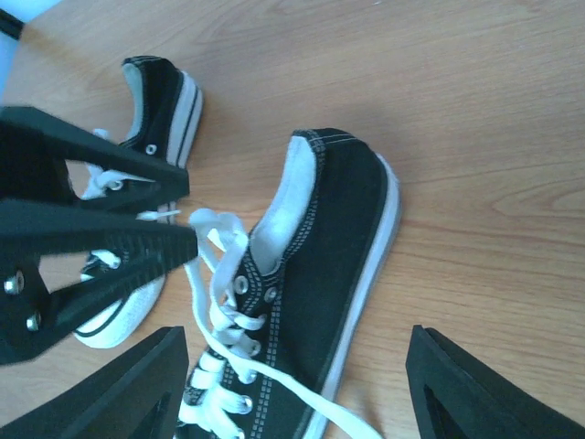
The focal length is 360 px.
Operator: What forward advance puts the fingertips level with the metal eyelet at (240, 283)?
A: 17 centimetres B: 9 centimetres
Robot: B
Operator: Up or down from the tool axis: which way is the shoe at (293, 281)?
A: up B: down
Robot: B
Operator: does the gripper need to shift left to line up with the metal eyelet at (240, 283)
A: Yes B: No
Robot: A
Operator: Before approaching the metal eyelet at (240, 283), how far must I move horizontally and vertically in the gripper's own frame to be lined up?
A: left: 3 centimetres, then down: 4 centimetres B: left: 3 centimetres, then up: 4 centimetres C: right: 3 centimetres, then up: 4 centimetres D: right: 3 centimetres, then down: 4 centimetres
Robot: A
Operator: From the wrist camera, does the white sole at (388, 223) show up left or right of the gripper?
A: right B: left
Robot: A
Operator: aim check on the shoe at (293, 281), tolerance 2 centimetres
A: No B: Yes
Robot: A
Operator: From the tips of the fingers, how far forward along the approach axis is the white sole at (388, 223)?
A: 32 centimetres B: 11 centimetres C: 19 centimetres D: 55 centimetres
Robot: B
